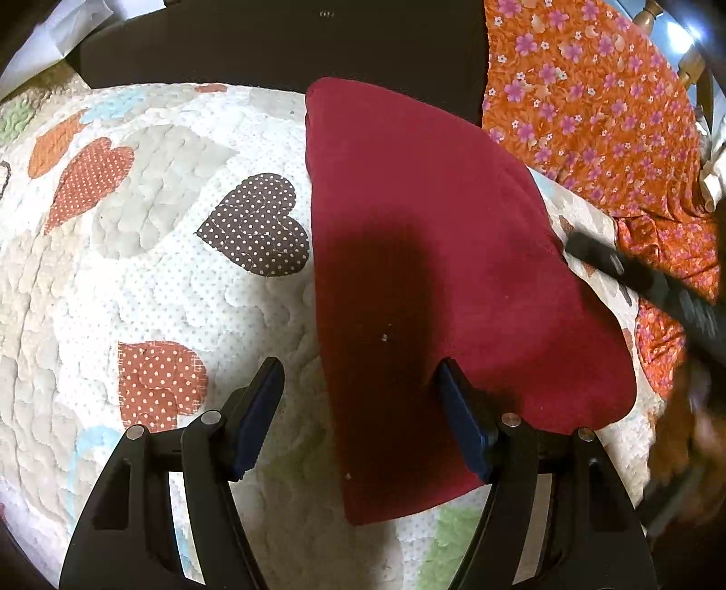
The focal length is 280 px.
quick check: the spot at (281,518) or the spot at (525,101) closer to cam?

the spot at (281,518)

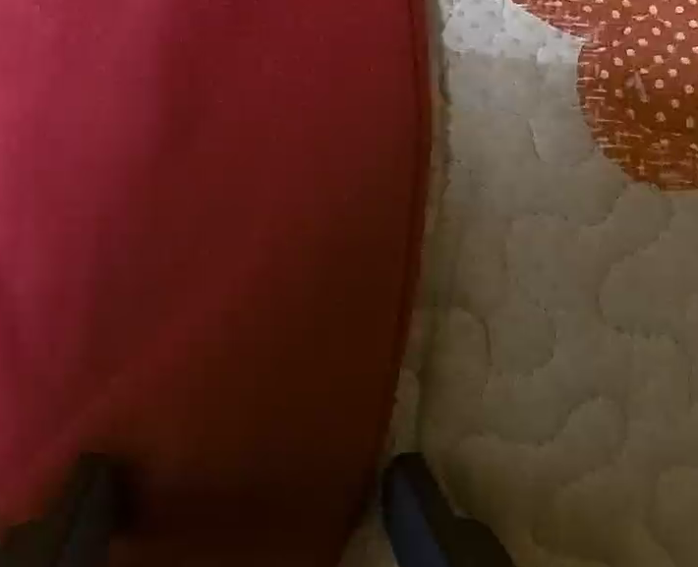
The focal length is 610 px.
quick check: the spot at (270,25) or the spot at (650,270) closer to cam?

the spot at (650,270)

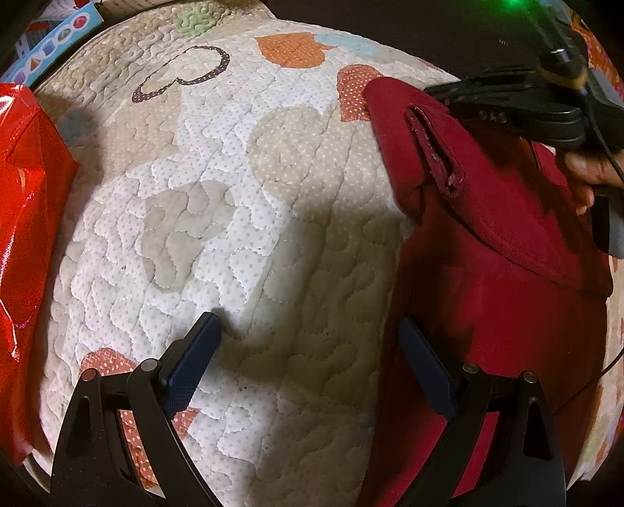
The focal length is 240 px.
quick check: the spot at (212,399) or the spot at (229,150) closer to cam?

the spot at (212,399)

